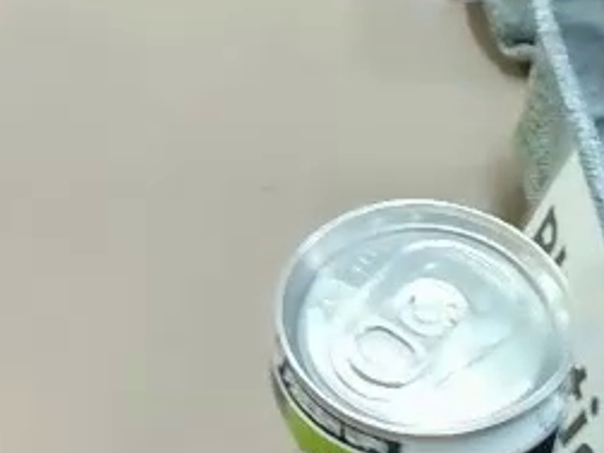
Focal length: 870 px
How far is the silver lid seen at (420, 315) from where the picture was taken? -> Looking through the camera, the silver lid seen at (420, 315) is about 15.2 cm away.
How wide is the silver lid seen at (420, 315) where the fingers would close on it? -> The silver lid seen at (420, 315) is approximately 5.2 cm in width.
